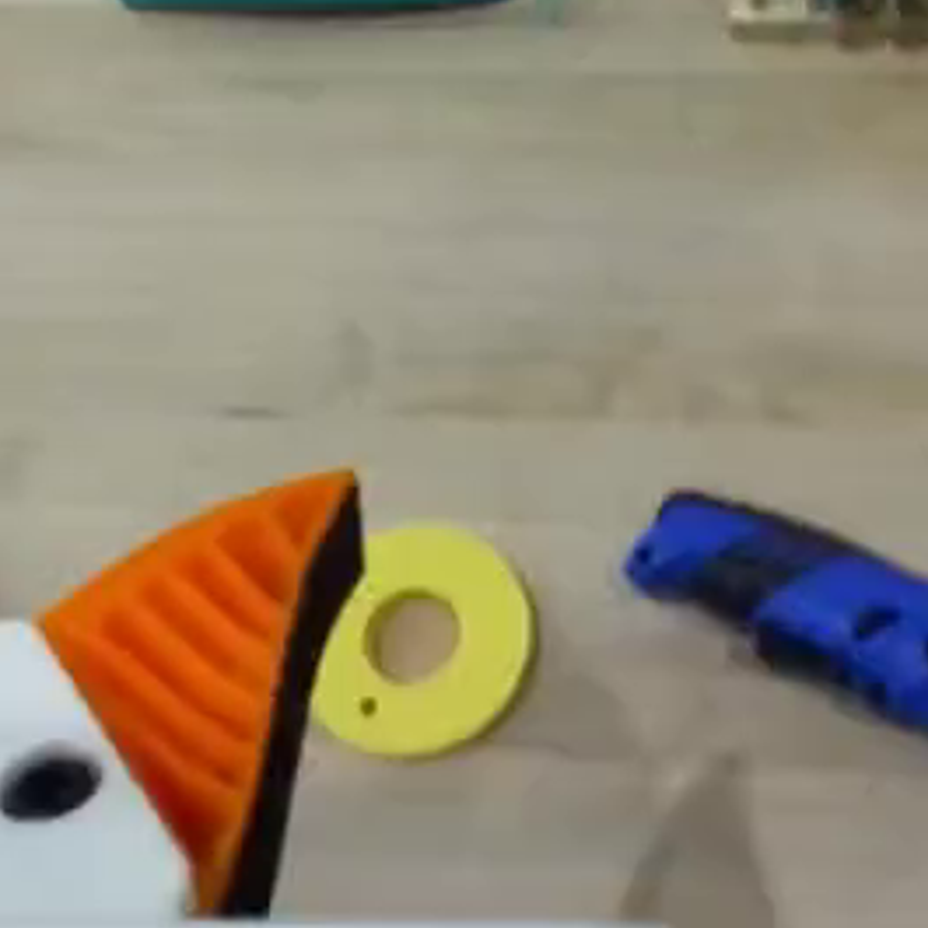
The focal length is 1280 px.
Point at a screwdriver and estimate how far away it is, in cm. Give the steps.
Position in the image: (835, 618)
Edge pixels: (805, 677), (866, 547)
Apparent span = √((866 - 805)² + (677 - 547)²) = 144 px
Actual span ≈ 5.2 cm
Depth = focal length · actual span / apparent span = 1280 · 5.2 / 144 = 46.2 cm
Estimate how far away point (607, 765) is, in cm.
46.9
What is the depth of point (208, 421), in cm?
54.8
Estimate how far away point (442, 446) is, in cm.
53.2
